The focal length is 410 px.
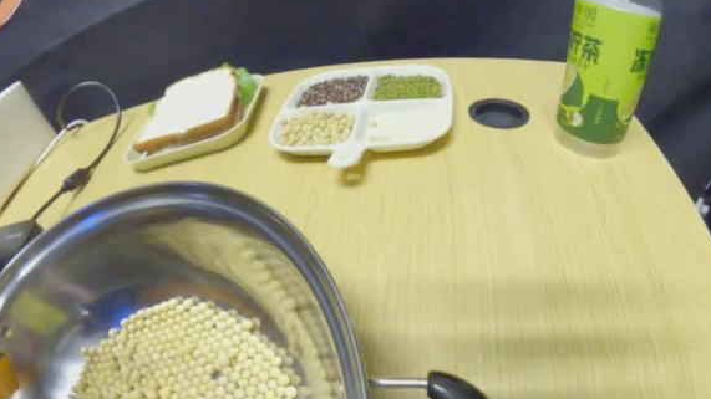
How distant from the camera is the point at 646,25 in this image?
201mm

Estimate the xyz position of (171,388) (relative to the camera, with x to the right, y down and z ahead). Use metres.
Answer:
(-0.112, 0.116, 0.193)

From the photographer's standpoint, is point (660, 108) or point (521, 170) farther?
point (660, 108)

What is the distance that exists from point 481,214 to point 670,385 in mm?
173

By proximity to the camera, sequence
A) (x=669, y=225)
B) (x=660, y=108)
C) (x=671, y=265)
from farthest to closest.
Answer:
(x=660, y=108) > (x=669, y=225) > (x=671, y=265)

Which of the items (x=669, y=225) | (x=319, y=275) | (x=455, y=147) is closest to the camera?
(x=319, y=275)

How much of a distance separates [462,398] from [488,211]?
176 millimetres

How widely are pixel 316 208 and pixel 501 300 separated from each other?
15.1 centimetres

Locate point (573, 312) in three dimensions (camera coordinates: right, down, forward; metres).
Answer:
(0.122, 0.068, 0.193)

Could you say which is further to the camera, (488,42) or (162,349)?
(488,42)

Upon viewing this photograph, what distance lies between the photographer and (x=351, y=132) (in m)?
0.341

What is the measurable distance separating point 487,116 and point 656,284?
0.225 meters

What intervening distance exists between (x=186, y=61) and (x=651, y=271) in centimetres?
69.8

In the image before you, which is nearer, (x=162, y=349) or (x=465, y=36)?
(x=162, y=349)

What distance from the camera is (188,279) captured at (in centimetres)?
22.8

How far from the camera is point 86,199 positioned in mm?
391

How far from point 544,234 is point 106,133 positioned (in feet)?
1.909

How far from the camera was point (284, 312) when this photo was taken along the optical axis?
7.47 inches

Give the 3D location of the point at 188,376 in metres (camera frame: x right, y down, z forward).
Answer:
(-0.101, 0.108, 0.198)

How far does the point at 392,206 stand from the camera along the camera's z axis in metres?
0.281

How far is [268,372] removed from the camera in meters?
0.190

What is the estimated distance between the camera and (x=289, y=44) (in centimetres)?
58.6

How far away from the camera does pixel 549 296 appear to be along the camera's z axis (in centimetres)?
20.4
